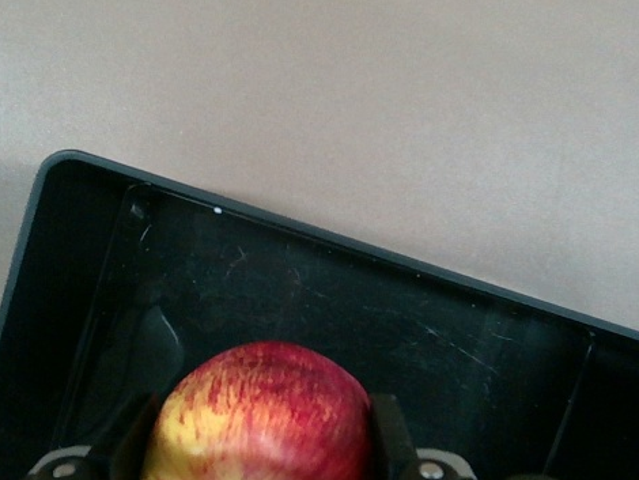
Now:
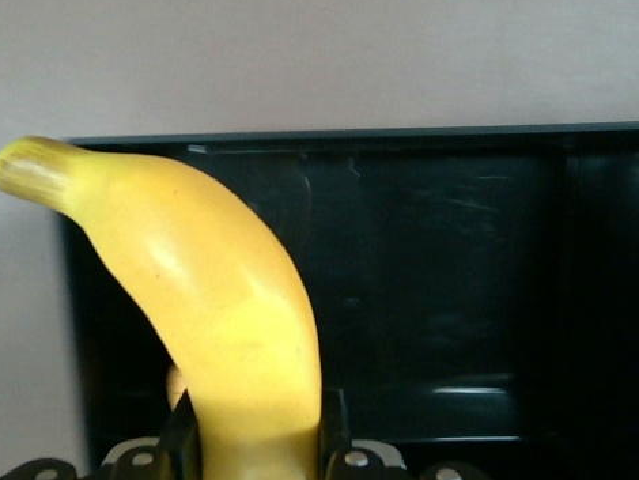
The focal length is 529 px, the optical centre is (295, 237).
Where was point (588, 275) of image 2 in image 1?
[573, 476]
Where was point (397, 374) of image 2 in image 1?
out of view
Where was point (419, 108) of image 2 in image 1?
[454, 239]
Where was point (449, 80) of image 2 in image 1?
[494, 222]
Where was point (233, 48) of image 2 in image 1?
[282, 105]
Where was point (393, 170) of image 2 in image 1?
[406, 295]
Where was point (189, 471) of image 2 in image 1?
on the gripper
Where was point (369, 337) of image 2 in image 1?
hidden
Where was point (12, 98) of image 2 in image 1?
[8, 64]
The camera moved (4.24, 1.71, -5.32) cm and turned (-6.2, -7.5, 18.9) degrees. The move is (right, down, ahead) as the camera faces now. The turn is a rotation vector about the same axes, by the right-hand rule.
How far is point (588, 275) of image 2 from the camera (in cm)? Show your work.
In image 1: (573, 476)
Lens distortion: small
Corrected for the turn = (573, 476) rotated by (6.2, 7.5, -18.9) degrees = (715, 311)
Shift in x = 715 - 588 = 127 px
Pixels from centre = 715 - 295 = 420 px
Depth = (focal length * move right - pixels from centre * move ahead) / shift = (529 * 4.24 - 420 * (-5.32)) / 127 = (2242.96 - (-2234.4)) / 127 = 4477.36 / 127 = 35.3 cm
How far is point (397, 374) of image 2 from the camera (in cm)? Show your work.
In image 1: out of view, so can't triangulate
Depth by eye ~ 38.8 cm
